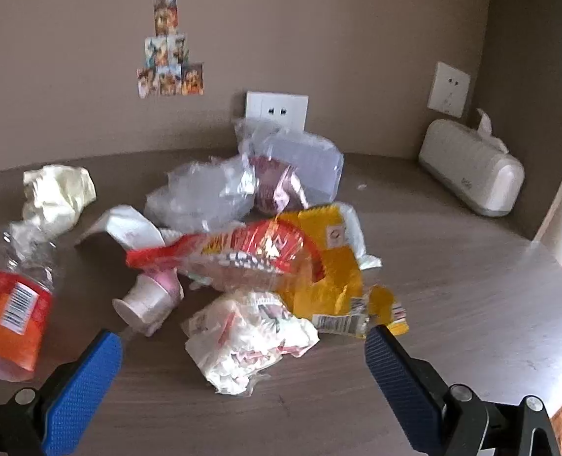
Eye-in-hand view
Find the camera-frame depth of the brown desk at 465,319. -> Looks like 20.5 cm.
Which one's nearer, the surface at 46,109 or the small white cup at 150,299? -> The small white cup at 150,299, it seems.
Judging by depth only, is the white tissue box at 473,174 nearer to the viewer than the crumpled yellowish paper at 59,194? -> no
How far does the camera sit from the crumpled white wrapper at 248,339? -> 13.0 cm, roughly.
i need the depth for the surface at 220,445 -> Depth: 11.5 cm.
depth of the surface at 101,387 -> The depth is 7.8 cm.
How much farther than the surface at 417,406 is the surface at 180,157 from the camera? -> by 29.4 cm
